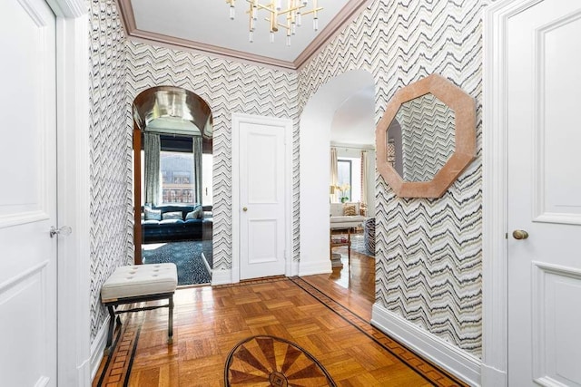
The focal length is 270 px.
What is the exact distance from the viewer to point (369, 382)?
5.07 feet

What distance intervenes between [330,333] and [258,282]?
4.63 ft

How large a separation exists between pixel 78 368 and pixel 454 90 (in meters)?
2.59

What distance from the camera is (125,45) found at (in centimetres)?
286

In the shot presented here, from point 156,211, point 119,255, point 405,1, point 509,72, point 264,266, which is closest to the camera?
point 509,72

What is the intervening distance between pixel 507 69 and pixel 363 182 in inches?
312

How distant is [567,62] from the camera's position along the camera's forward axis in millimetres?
1176

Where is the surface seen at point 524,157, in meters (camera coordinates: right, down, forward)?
(1.14, -0.18, 1.31)

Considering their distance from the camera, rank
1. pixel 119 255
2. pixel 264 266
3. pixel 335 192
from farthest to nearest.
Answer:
pixel 335 192, pixel 264 266, pixel 119 255

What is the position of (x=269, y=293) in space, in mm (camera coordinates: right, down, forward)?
(-234, 1095, 2955)

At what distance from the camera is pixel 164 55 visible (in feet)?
10.0

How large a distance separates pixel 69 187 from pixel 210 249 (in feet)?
7.87

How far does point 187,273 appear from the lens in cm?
367

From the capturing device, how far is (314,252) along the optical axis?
3658 mm

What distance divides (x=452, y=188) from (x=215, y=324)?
205 centimetres

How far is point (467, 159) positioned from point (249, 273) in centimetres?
268

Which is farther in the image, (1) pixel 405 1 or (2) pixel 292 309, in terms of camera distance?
(2) pixel 292 309

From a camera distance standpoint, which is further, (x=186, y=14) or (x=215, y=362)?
(x=186, y=14)

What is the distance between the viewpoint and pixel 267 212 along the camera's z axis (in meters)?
3.49

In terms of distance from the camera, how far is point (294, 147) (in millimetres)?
3635

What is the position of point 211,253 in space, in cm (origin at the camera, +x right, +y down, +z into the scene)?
(-105, 79, 355)

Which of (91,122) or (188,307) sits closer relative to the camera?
(91,122)

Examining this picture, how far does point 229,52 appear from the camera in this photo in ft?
10.7
